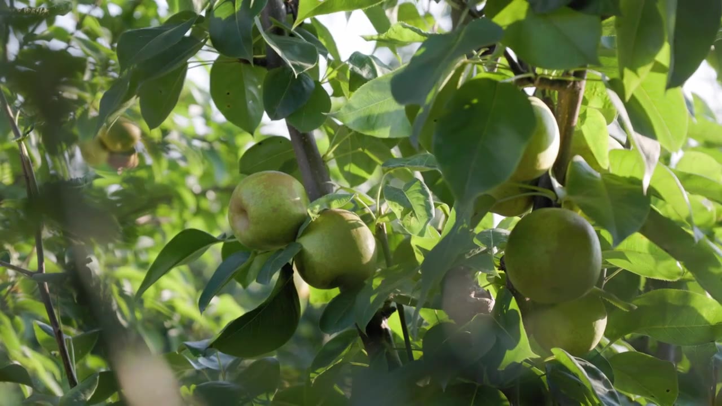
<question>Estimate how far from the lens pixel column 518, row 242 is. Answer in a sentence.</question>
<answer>Pixel column 518, row 242 appears at a camera distance of 83 cm.</answer>
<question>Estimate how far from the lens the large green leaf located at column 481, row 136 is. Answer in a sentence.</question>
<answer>The large green leaf located at column 481, row 136 appears at a camera distance of 75 cm.</answer>
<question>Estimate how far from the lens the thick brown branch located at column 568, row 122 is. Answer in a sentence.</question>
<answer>The thick brown branch located at column 568, row 122 appears at a camera distance of 84 cm.</answer>
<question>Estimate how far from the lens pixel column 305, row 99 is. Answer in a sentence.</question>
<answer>Pixel column 305, row 99 appears at a camera distance of 107 cm.</answer>
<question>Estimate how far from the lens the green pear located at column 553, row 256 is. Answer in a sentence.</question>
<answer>The green pear located at column 553, row 256 appears at a camera distance of 81 cm.</answer>
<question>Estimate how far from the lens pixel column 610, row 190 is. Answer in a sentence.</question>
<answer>Pixel column 610, row 190 appears at a camera distance of 79 cm.</answer>
